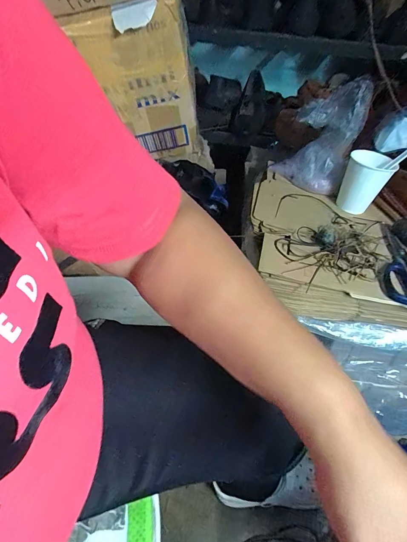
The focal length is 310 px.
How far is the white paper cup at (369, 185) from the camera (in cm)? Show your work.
Opposite edges: (376, 152), (356, 215)
Actual size ~ 11.1 cm
Size in pixels = sqrt((376 - 356)**2 + (215 - 152)**2) = 66 px
Depth = focal length * actual size / size in pixels = 310 * 11.1 / 66 = 52.1 cm
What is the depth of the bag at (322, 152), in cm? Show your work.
Opposite edges: (361, 76), (305, 190)
Actual size ~ 22.6 cm
Size in pixels = sqrt((361 - 305)**2 + (190 - 76)**2) = 127 px
Depth = focal length * actual size / size in pixels = 310 * 22.6 / 127 = 55.2 cm
